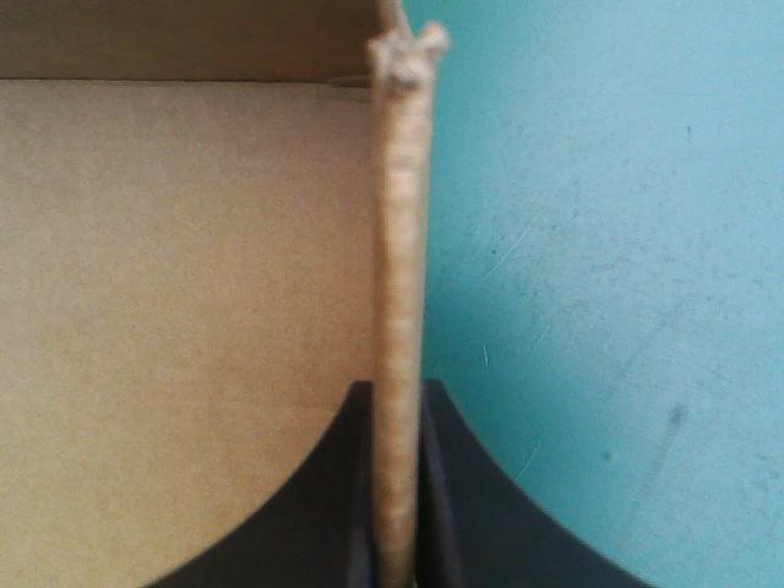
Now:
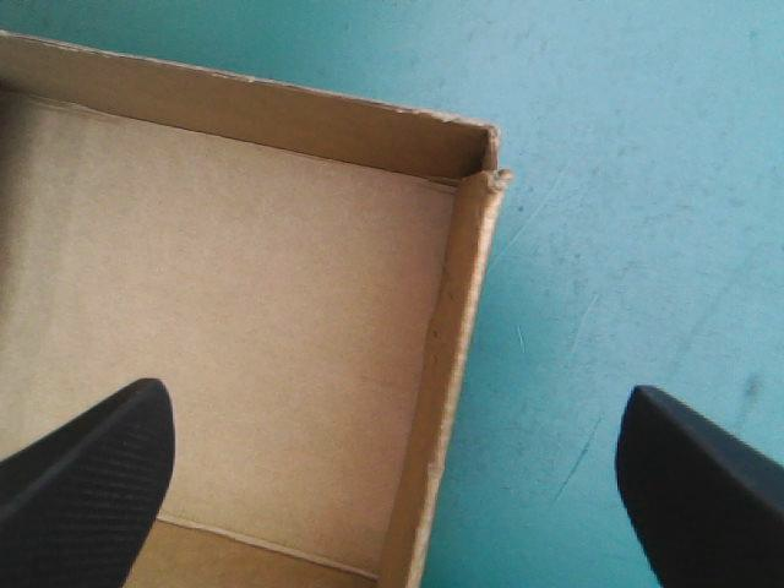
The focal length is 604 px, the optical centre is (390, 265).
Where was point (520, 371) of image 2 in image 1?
[482, 383]
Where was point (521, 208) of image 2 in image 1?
[494, 252]
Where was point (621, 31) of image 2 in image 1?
[582, 122]
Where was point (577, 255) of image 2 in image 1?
[536, 292]
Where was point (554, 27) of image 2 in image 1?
[530, 118]
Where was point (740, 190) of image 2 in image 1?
[672, 249]
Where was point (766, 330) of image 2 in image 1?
[691, 366]
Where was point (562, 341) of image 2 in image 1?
[519, 361]
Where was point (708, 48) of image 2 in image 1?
[651, 138]
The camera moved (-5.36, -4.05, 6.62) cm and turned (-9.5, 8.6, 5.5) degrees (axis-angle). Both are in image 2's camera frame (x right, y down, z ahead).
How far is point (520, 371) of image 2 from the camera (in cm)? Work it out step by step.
Match in image 1: (482, 383)
Lens distortion: small
Without the rotation = (482, 383) rotated by (9.5, -8.6, -5.5) degrees = (396, 276)
Parallax in x = 396 - 520 = -124 px
Pixels from centre = 396 - 390 = 6 px
Depth = (focal length * move right - pixels from centre * move ahead) / parallax = (604 * (-5.36) - 6 * 6.62) / (-124) = (-3237.44 - 39.72) / (-124) = -3277.16 / (-124) = 26.4 cm
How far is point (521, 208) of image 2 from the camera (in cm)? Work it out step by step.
Match in image 1: (494, 252)
Lens distortion: small
Without the rotation = (494, 252) rotated by (9.5, -8.6, -5.5) degrees = (397, 146)
Parallax in x = 397 - 521 = -124 px
Pixels from centre = 397 - 390 = 7 px
Depth = (focal length * move right - pixels from centre * move ahead) / parallax = (604 * (-5.36) - 7 * 6.62) / (-124) = (-3237.44 - 46.34) / (-124) = -3283.78 / (-124) = 26.5 cm
